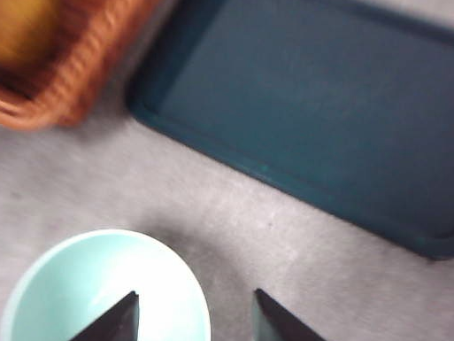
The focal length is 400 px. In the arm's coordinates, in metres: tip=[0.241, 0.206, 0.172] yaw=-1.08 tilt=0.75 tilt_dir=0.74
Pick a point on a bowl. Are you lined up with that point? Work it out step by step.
Bowl: at (80, 289)
Where the gripper would land if lowered straight down: (243, 330)
Offset right in the picture ~ -0.104 m
Offset up in the picture ~ 0.025 m
Picture right, in the arm's axes = (cos(yaw), sin(yaw)) = (cos(-1.08), sin(-1.08)) = (0.471, -0.882)
Picture up, in the arm's axes = (-sin(yaw), cos(yaw)) = (0.882, 0.471)
Move = offset right * picture right + offset up * picture up = -0.104 * (0.471, -0.882) + 0.025 * (0.882, 0.471) = (-0.027, 0.104) m
Target = tip + move = (0.241, 0.206) + (-0.027, 0.104) = (0.214, 0.310) m
Length of the move = sqrt((-0.027)**2 + 0.104**2) = 0.107 m
Lined up (within 0.02 m)? 0.107 >= 0.02, so no
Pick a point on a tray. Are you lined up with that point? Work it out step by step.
Tray: at (311, 112)
Where the gripper would land if lowered straight down: (243, 330)
Offset right in the picture ~ 0.056 m
Offset up in the picture ~ 0.151 m
Picture right, in the arm's axes = (cos(yaw), sin(yaw)) = (cos(-1.08), sin(-1.08)) = (0.471, -0.882)
Picture up, in the arm's axes = (-sin(yaw), cos(yaw)) = (0.882, 0.471)
Move = offset right * picture right + offset up * picture up = 0.056 * (0.471, -0.882) + 0.151 * (0.882, 0.471) = (0.160, 0.022) m
Target = tip + move = (0.241, 0.206) + (0.160, 0.022) = (0.401, 0.228) m
Length of the move = sqrt(0.160**2 + 0.022**2) = 0.162 m
Lined up (within 0.02 m)? 0.162 >= 0.02, so no
